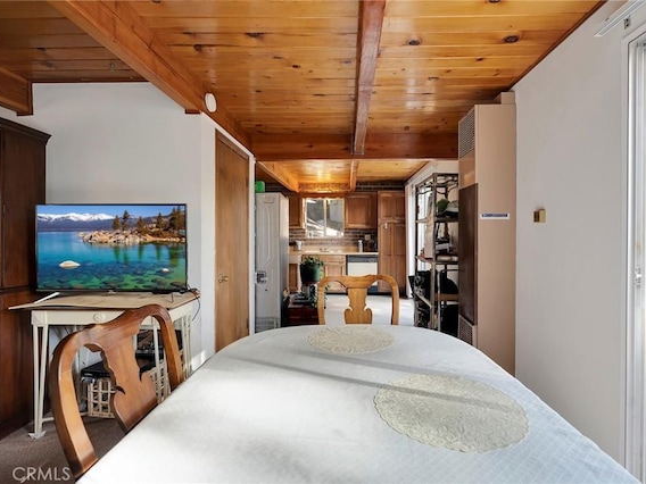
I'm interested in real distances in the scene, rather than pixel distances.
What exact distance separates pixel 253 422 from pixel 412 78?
2.25 m

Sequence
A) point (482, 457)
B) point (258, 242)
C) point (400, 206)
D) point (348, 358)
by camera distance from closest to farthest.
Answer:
point (482, 457), point (348, 358), point (258, 242), point (400, 206)

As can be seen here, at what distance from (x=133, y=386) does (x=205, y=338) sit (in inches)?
65.9

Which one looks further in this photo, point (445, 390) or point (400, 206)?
point (400, 206)

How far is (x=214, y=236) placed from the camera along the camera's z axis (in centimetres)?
268

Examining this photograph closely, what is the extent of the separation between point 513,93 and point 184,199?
7.90 ft

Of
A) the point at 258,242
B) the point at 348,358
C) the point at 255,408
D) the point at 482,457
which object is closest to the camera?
the point at 482,457

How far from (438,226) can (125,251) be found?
104 inches

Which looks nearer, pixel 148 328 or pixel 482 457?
pixel 482 457

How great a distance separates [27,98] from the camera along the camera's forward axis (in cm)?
251

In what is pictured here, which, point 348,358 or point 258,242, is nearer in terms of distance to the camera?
point 348,358

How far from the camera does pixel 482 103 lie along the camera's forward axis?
2.62m

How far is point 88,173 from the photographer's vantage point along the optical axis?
2.51 m

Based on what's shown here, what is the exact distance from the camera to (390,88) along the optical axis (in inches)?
96.6

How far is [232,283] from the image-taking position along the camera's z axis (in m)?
3.20

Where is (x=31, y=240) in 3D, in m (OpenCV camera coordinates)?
(-1.91, -0.01, 2.35)

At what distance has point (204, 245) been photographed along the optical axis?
252cm

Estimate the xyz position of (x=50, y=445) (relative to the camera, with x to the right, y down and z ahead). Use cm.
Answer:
(-159, 120, 209)

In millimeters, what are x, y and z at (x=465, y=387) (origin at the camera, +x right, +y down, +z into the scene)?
(425, 434, 1006)

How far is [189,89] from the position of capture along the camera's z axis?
2251 millimetres

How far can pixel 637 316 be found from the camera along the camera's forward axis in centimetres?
139

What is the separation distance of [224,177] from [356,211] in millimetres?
4430

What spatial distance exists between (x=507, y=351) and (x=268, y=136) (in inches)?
115
